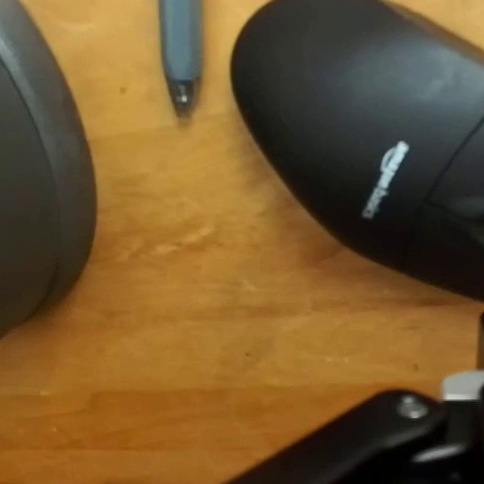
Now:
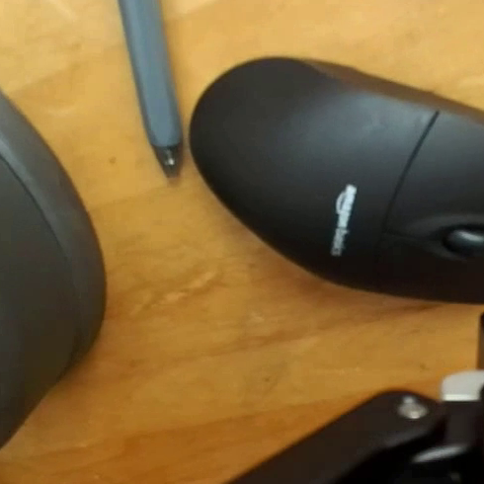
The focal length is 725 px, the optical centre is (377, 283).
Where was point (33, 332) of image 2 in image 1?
[5, 257]
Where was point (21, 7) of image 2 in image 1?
out of view
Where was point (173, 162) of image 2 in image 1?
[186, 100]
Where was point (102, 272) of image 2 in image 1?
[93, 210]
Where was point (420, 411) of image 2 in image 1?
on the gripper
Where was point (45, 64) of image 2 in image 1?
out of view
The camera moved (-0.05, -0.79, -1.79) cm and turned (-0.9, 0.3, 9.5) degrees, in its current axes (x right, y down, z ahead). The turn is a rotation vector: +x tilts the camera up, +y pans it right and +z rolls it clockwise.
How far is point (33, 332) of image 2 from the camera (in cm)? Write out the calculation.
In image 1: (5, 257)
Lens distortion: small
Corrected for the turn = (5, 257) rotated by (0.9, -0.3, -9.5) degrees = (0, 308)
Parallax in x = 0 - 33 = -33 px
Pixels from centre = 0 - 377 = -377 px
Depth = (focal length · move right - pixels from centre · move ahead) / parallax = (725 · (-0.05) - (-377) · (-1.79)) / (-33) = (-36.25 - 674.83) / (-33) = -711.08 / (-33) = 21.5 cm
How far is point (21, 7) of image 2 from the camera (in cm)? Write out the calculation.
In image 1: out of view, so can't triangulate
Estimated depth ≈ 20.0 cm
